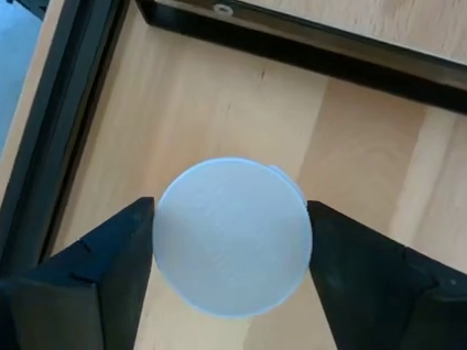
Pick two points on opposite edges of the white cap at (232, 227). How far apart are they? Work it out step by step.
True size: about 4.3 cm
Opposite edges: (232, 157), (232, 317)
Size in the image = 317 - 157 = 160 px
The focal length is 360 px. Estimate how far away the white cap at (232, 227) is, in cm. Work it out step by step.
Distance from the camera = focal length * true size / size in the image = 360 * 4.3 / 160 = 9.7 cm
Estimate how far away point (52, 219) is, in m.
0.150
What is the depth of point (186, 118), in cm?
15.3
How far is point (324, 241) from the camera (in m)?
0.086
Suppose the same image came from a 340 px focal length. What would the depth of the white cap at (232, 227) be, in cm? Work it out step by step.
Distance from the camera = focal length * true size / size in the image = 340 * 4.3 / 160 = 9.1 cm
